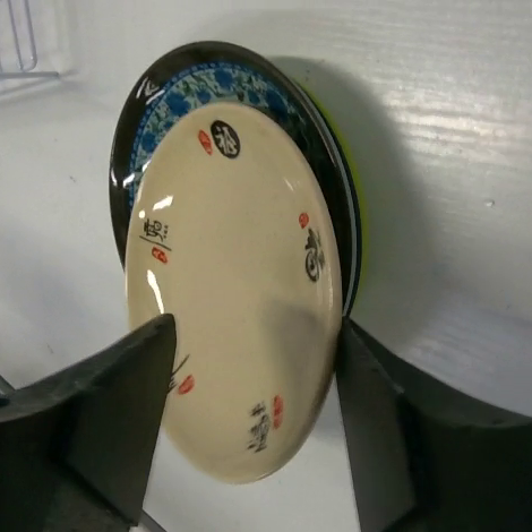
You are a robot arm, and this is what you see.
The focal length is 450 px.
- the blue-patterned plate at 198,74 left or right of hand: left
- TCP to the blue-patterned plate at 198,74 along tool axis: 4.0 inches
